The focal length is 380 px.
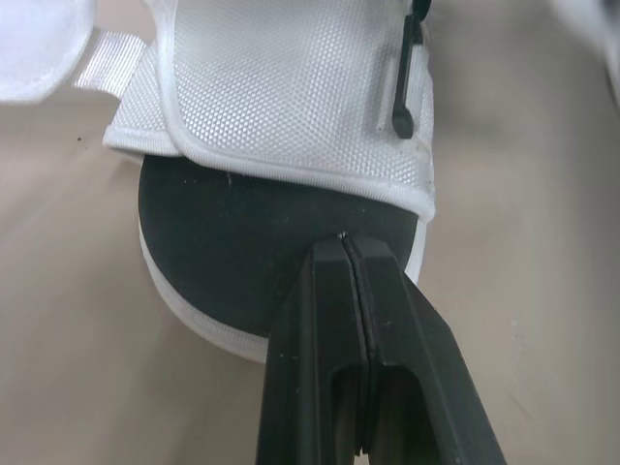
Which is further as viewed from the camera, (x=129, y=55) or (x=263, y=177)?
(x=129, y=55)

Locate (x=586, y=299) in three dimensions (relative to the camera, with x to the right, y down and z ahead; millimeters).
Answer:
(80, 20, 110)

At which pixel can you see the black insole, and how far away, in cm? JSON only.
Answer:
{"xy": [242, 261], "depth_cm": 9.7}

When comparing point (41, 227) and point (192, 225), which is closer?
point (192, 225)

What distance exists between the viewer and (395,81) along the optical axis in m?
0.103

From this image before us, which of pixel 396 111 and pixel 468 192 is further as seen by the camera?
pixel 468 192

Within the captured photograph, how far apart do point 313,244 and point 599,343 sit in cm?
8.3

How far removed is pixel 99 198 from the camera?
145mm

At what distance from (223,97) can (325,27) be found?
0.036m

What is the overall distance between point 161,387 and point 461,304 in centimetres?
8.6

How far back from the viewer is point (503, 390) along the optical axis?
0.097 m

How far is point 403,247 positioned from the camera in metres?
0.103

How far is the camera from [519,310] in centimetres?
10.9

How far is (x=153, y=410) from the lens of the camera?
97mm

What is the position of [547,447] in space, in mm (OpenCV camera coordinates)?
(56, 51, 89)

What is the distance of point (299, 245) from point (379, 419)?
4.6cm

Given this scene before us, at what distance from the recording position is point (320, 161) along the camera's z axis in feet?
0.316

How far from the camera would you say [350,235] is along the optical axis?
0.091 metres
